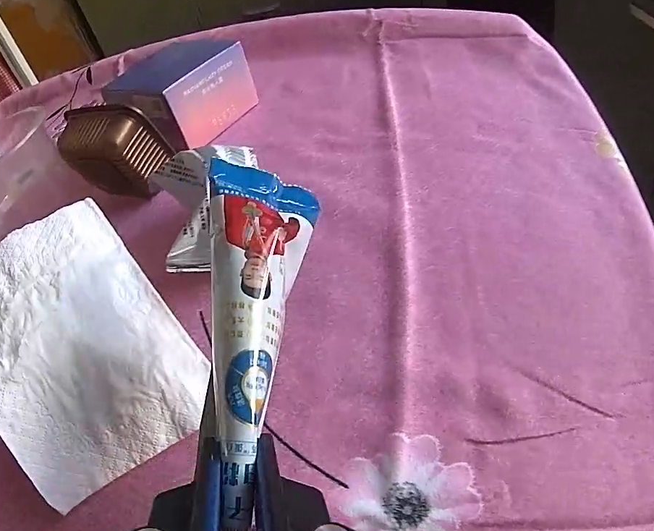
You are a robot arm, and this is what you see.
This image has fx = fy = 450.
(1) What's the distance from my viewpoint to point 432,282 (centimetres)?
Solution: I'd estimate 19.6 cm.
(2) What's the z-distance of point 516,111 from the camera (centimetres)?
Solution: Approximately 28.6 cm.
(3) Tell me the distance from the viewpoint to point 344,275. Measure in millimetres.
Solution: It's about 205 mm away.
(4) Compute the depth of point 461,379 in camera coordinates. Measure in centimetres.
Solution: About 16.5 cm from the camera.
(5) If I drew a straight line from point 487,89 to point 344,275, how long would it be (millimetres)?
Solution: Around 211 mm.
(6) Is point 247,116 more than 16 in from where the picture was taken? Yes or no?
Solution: no
